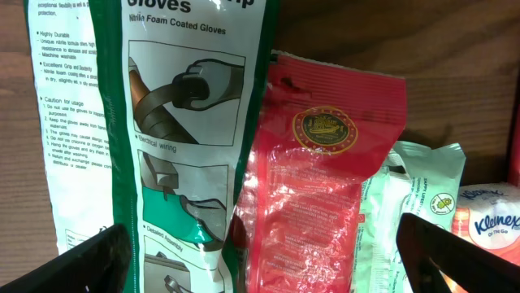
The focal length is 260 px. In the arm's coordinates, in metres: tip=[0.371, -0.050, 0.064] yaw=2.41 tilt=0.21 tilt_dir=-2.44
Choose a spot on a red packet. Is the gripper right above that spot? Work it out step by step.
Red packet: at (326, 187)
Going straight down, the gripper lands at: (255, 200)
Offset right in the picture ≈ 0.032 m
Offset up in the picture ≈ 0.009 m
Picture right, in the arm's axes = (cos(yaw), sin(yaw)) = (cos(2.41), sin(2.41)) = (-0.744, 0.668)
Picture up, in the arm's axes = (-sin(yaw), cos(yaw)) = (-0.668, -0.744)
Move = offset right × picture right + offset up × picture up = 0.032 × (-0.744, 0.668) + 0.009 × (-0.668, -0.744) = (-0.030, 0.015) m
New position = tip + move = (0.371, -0.050) + (-0.030, 0.015) = (0.341, -0.035) m
Length of the move = √((-0.030)² + 0.015²) = 0.034 m
Lined up (within 0.02 m)? 0.034 ≥ 0.02, so no
